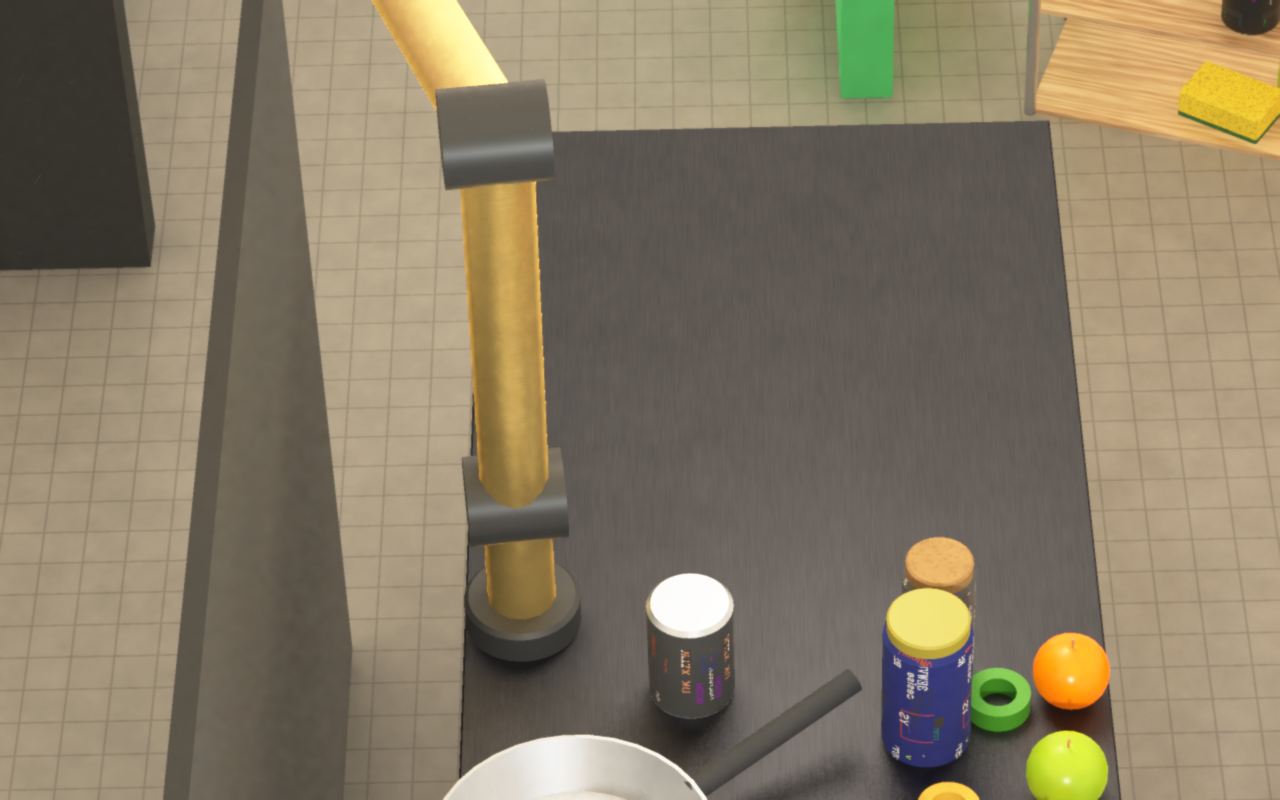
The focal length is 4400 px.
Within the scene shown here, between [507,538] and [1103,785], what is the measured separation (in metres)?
0.543

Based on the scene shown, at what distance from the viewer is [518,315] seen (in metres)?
3.510

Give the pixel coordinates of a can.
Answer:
(690, 645)

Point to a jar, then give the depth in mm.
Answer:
[927,678], 3641 mm

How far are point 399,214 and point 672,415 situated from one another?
140.7cm

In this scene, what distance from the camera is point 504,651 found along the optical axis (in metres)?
3.816

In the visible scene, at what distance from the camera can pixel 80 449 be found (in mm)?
5109

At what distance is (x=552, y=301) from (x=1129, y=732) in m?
0.967

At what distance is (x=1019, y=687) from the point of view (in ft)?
12.346

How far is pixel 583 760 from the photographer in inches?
145.91

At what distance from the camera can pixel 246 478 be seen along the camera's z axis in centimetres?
381.8

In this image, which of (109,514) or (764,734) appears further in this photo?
(109,514)

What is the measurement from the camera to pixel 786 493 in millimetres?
3965

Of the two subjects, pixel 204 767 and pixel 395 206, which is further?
pixel 395 206

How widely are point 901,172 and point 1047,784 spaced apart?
0.830 meters

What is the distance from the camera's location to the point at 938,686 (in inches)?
143.67

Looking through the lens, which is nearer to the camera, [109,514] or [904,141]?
[904,141]

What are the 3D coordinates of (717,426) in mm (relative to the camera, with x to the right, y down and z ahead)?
(71, 24, 4029)

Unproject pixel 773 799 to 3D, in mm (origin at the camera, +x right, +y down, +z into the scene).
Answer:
(113, 337, 3706)
